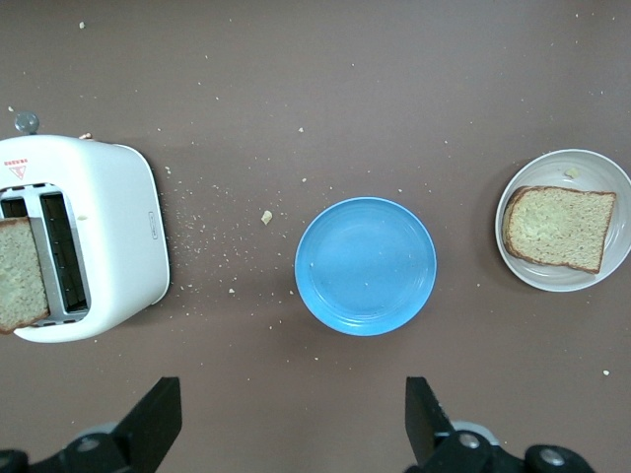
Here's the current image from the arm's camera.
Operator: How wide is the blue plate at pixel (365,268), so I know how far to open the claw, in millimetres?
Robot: 197
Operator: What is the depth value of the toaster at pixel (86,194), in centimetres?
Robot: 38.9
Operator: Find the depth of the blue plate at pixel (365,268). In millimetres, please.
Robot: 551
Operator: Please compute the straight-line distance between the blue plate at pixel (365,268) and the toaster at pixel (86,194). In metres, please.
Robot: 0.357
